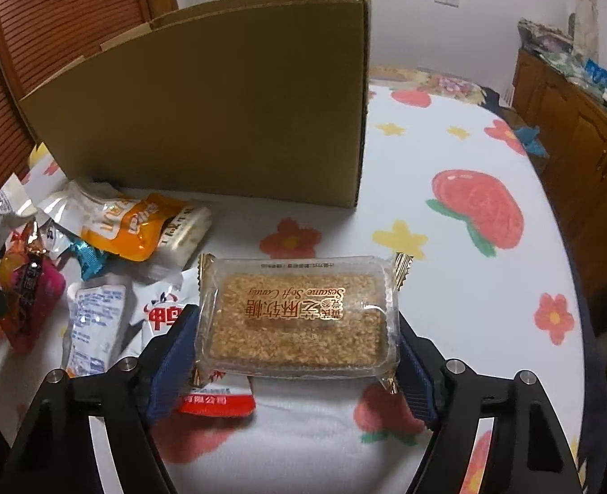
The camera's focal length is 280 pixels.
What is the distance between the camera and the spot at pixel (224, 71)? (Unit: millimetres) 103 mm
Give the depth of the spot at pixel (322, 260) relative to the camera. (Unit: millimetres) 112 mm
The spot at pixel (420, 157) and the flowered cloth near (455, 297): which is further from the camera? the spot at pixel (420, 157)
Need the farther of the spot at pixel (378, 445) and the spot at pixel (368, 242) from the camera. the spot at pixel (368, 242)
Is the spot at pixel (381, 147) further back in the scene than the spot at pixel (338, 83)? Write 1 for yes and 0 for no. 1
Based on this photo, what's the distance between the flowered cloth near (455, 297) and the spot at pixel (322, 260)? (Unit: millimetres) 78 mm
